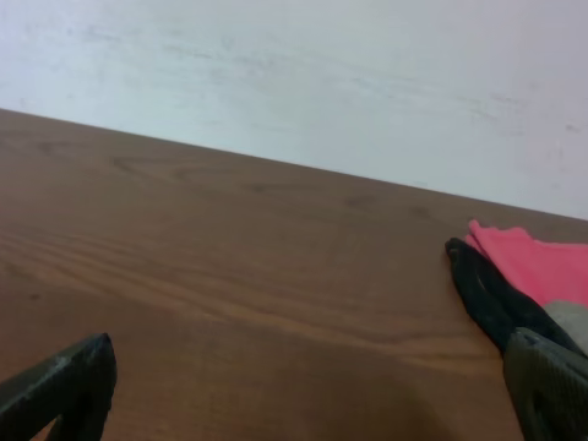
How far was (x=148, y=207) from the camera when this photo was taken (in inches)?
18.14

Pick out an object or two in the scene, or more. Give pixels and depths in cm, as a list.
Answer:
- white wall [347,74]: 53.9 cm

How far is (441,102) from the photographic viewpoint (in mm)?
534

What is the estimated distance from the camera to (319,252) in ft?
1.40

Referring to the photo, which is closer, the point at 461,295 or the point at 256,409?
the point at 256,409

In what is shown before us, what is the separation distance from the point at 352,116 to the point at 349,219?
0.16m

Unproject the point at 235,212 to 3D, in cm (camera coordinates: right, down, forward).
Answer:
(-6.8, -1.0, 47.6)

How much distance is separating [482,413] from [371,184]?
36.7 cm

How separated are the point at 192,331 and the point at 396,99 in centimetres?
40.7

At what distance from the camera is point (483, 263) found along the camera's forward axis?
0.41 metres

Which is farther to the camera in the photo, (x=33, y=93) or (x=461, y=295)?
(x=33, y=93)

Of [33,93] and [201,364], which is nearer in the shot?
[201,364]

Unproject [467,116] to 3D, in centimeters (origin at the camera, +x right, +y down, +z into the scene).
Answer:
(24.0, -14.3, 53.8)

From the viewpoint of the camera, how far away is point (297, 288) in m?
0.37

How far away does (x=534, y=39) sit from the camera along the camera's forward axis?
0.48 m

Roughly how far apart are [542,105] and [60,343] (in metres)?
0.60

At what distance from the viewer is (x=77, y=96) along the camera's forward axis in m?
0.63

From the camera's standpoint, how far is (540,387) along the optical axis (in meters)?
0.08
